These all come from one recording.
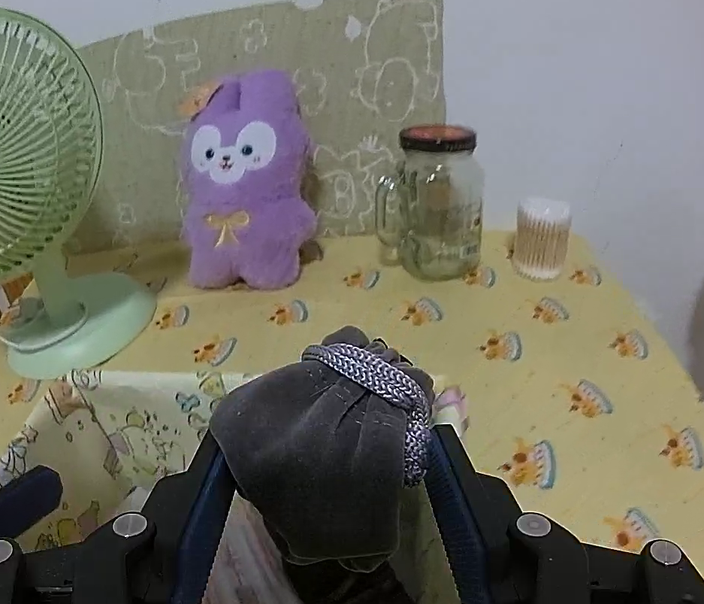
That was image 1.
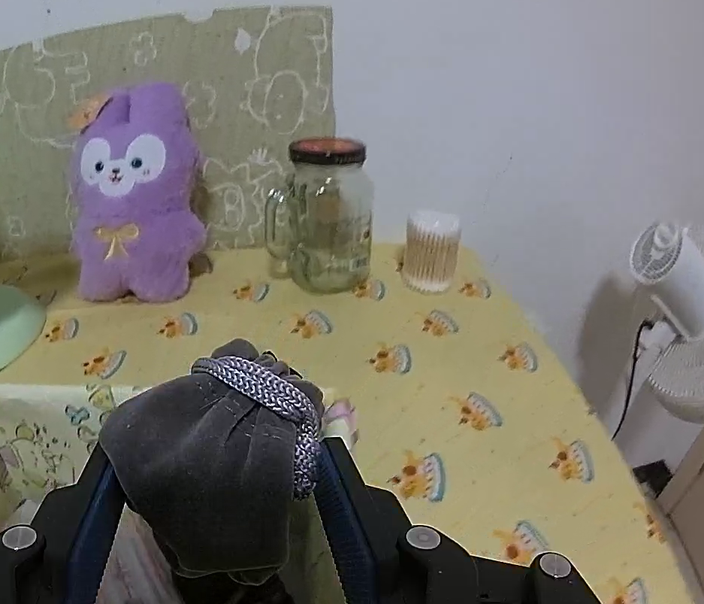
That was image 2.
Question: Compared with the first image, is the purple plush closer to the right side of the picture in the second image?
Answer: No.

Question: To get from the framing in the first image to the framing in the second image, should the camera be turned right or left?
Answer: Right.

